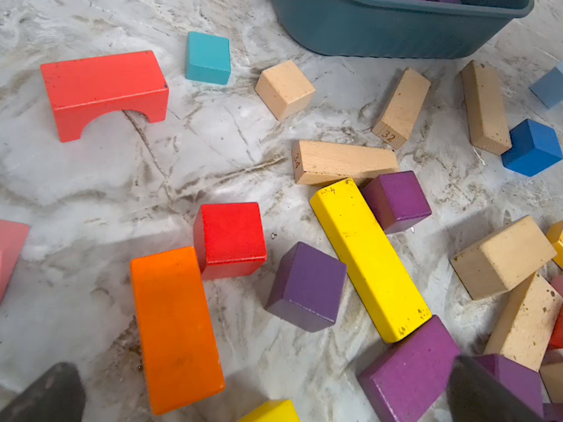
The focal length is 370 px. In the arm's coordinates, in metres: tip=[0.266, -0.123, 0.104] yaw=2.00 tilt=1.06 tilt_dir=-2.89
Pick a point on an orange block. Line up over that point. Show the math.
Orange block: at (172, 328)
Spot straight below the gripper: (218, 389)
Gap right in the picture ≈ -0.021 m
Gap up in the picture ≈ 0.019 m
Picture right, in the arm's axes = (cos(yaw), sin(yaw)) = (cos(2.00), sin(2.00)) = (-0.416, 0.909)
Picture up, in the arm's axes = (-sin(yaw), cos(yaw)) = (-0.909, -0.416)
Move = gap right · picture right + gap up · picture up = -0.021 · (-0.416, 0.909) + 0.019 · (-0.909, -0.416) = (-0.009, -0.027) m
Target = tip + move = (0.266, -0.123) + (-0.009, -0.027) = (0.257, -0.150) m
Length of the move = √((-0.009)² + (-0.027)²) = 0.028 m
Lined up before moving (within 0.02 m)? 0.028 ≥ 0.02, so no
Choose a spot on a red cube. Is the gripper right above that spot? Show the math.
Red cube: at (230, 238)
Spot straight below the gripper: (218, 389)
Gap right in the picture ≈ 0.002 m
Gap up in the picture ≈ 0.060 m
Picture right, in the arm's axes = (cos(yaw), sin(yaw)) = (cos(2.00), sin(2.00)) = (-0.416, 0.909)
Picture up, in the arm's axes = (-sin(yaw), cos(yaw)) = (-0.909, -0.416)
Move = gap right · picture right + gap up · picture up = 0.002 · (-0.416, 0.909) + 0.060 · (-0.909, -0.416) = (-0.055, -0.023) m
Target = tip + move = (0.266, -0.123) + (-0.055, -0.023) = (0.211, -0.146) m
Length of the move = √((-0.055)² + (-0.023)²) = 0.060 m
Lined up (within 0.02 m)? 0.060 ≥ 0.02, so no
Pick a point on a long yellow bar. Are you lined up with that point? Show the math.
Long yellow bar: at (368, 262)
Spot straight below the gripper: (218, 389)
Gap right in the picture ≈ 0.085 m
Gap up in the picture ≈ 0.061 m
Picture right, in the arm's axes = (cos(yaw), sin(yaw)) = (cos(2.00), sin(2.00)) = (-0.416, 0.909)
Picture up, in the arm's axes = (-sin(yaw), cos(yaw)) = (-0.909, -0.416)
Move = gap right · picture right + gap up · picture up = 0.085 · (-0.416, 0.909) + 0.061 · (-0.909, -0.416) = (-0.091, 0.052) m
Target = tip + move = (0.266, -0.123) + (-0.091, 0.052) = (0.175, -0.071) m
Length of the move = √((-0.091)² + 0.052²) = 0.105 m
Lined up (within 0.02 m)? 0.105 ≥ 0.02, so no
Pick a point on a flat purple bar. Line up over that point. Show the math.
Flat purple bar: at (408, 374)
Spot straight below the gripper: (218, 389)
Gap right in the picture ≈ 0.102 m
Gap up in the picture ≈ 0.008 m
Picture right, in the arm's axes = (cos(yaw), sin(yaw)) = (cos(2.00), sin(2.00)) = (-0.416, 0.909)
Picture up, in the arm's axes = (-sin(yaw), cos(yaw)) = (-0.909, -0.416)
Move = gap right · picture right + gap up · picture up = 0.102 · (-0.416, 0.909) + 0.008 · (-0.909, -0.416) = (-0.050, 0.089) m
Target = tip + move = (0.266, -0.123) + (-0.050, 0.089) = (0.216, -0.034) m
Length of the move = √((-0.050)² + 0.089²) = 0.102 m
Lined up before moving (within 0.02 m)? 0.102 ≥ 0.02, so no
